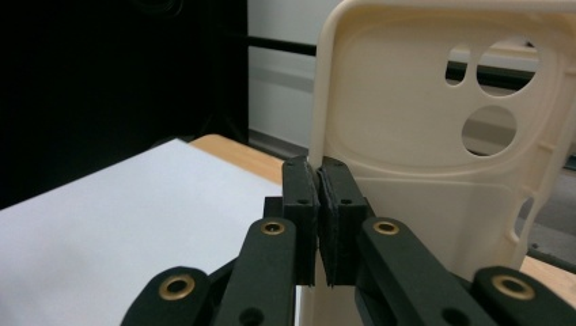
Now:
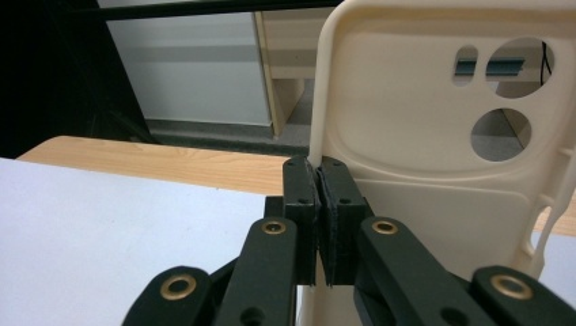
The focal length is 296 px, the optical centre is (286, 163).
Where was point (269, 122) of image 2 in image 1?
hidden
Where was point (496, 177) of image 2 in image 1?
moved
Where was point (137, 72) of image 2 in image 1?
[252, 87]
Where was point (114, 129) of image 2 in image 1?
[221, 130]
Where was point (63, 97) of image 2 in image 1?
[194, 95]
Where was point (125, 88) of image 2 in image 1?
[242, 100]
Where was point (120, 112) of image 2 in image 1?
[230, 117]
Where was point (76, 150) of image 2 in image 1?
[228, 149]
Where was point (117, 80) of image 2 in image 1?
[238, 92]
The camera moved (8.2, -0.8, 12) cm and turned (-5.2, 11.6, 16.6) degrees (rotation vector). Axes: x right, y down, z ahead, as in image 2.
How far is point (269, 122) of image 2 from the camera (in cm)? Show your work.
Match in image 1: hidden, so can't triangulate
Depth ≈ 154.6 cm
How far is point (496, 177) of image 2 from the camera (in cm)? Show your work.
Match in image 1: it moved, so can't triangulate
Depth ≈ 11.7 cm
